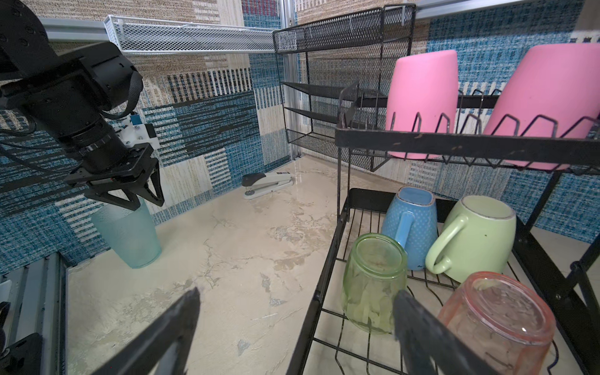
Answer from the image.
* **estimated 3D distance, the dish rack at (467, 147) to the blue mug at (411, 216) (inches):** 6
* **nearest to cam (the dish rack at (467, 147)|the blue mug at (411, 216)):** dish rack
* **the teal tumbler distance from viewpoint (inches):** 14
* **distance between the pale-green mug at (472, 247) and the teal tumbler at (126, 227) (inches):** 21
* **real length of the pale-green mug at (472, 247) (inches):** 5
